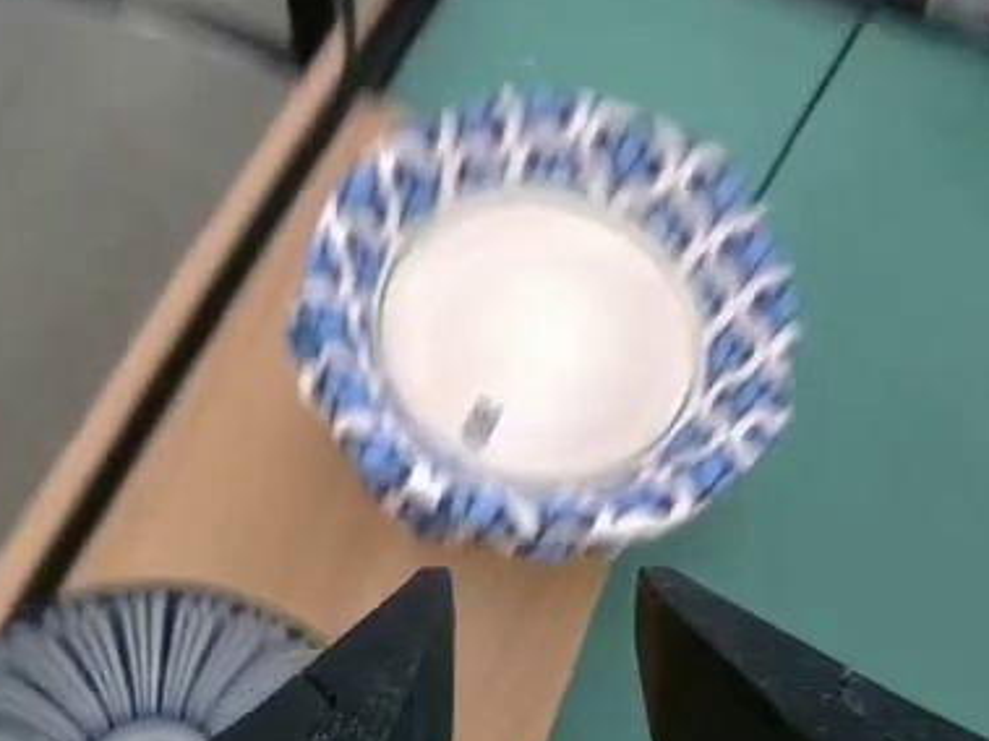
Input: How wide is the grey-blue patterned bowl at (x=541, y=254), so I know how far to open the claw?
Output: 18 centimetres
